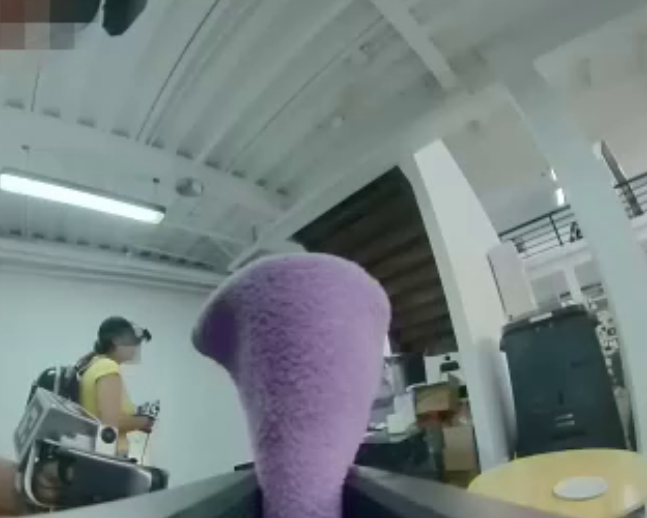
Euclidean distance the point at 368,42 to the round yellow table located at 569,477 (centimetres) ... 214.1
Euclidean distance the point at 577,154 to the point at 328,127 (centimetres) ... 152.7
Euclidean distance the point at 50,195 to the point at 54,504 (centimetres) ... 226.6
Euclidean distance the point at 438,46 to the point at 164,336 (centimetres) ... 344.1
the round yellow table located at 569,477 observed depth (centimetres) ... 65.7
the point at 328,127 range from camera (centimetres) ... 221.3
